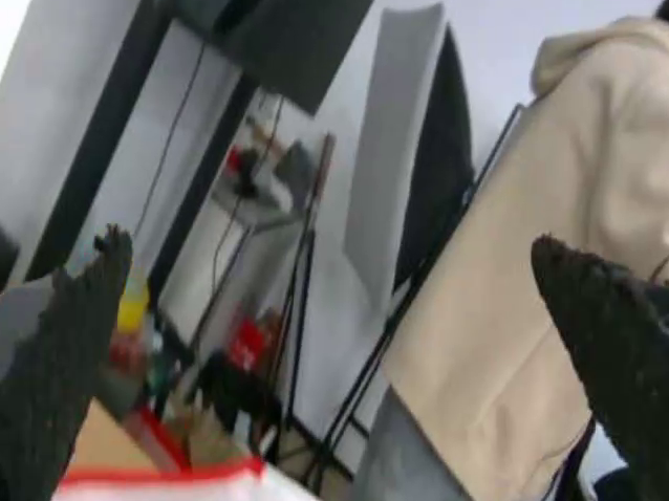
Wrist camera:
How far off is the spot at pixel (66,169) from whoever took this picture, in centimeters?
88.1 centimeters
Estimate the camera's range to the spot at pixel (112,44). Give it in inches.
32.6 inches
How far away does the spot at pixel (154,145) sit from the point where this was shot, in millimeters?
1076 millimeters
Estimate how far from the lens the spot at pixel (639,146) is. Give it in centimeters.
78.8 centimeters
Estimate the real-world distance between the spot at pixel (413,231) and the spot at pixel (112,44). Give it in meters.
0.965 meters
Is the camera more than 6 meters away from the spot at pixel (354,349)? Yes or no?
no
